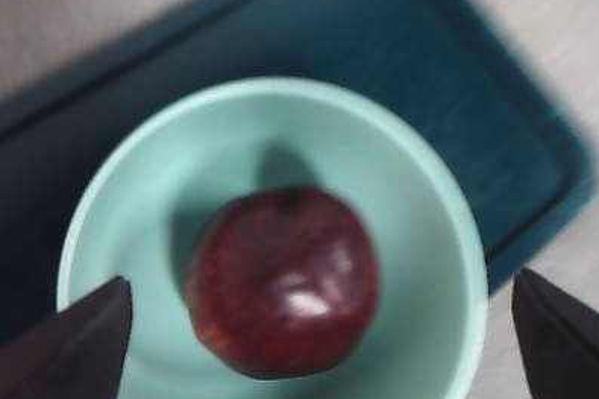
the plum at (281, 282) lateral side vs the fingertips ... left
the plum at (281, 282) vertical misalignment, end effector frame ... 5 cm down
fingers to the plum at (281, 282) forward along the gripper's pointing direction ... 7 cm
